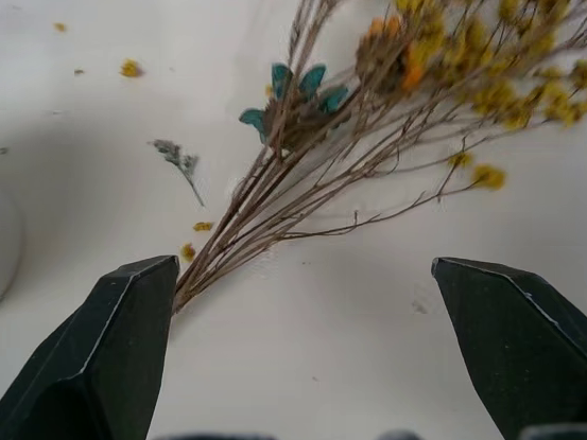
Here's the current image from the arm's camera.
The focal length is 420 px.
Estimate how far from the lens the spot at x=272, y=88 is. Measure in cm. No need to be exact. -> 20 centimeters
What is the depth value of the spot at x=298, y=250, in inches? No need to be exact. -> 7 inches
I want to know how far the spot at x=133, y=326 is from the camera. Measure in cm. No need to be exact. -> 7 centimeters
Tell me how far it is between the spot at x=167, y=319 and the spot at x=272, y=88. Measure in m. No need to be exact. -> 0.14 meters
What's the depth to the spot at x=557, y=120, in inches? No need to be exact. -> 8 inches
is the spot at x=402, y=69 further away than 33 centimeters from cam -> no
